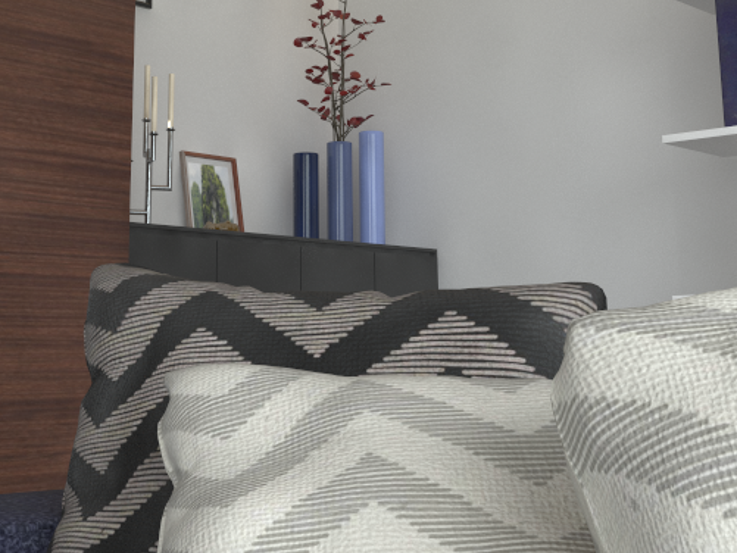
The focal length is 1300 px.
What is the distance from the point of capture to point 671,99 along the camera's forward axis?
10.8 ft

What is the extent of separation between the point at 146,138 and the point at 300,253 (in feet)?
1.59

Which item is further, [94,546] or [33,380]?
[33,380]

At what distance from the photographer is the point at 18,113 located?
264 cm

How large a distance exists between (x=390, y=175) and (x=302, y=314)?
2944 mm

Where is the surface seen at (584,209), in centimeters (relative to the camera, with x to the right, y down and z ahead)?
(57, -18, 345)

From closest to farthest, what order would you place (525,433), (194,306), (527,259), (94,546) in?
(525,433)
(94,546)
(194,306)
(527,259)

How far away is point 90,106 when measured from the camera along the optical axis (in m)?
2.78

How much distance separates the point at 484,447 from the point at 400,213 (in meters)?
3.13

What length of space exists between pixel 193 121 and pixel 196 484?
2.89 m

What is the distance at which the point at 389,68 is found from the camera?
3.91 m

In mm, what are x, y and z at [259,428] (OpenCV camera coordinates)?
(-65, 89, 796)

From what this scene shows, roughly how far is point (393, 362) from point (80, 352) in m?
1.92

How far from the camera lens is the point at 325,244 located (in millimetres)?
3411

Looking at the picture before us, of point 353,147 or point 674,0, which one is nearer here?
point 674,0

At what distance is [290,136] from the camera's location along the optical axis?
12.7 ft

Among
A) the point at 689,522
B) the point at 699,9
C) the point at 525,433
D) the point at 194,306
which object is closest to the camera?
the point at 689,522

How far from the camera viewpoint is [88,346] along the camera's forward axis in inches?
40.2

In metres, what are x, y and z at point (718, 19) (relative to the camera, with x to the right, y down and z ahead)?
(0.80, -0.59, 2.95)

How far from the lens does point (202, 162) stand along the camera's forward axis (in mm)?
3594

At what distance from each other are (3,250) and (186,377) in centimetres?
186

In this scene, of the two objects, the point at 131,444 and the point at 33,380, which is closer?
the point at 131,444

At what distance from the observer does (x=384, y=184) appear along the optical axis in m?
3.91
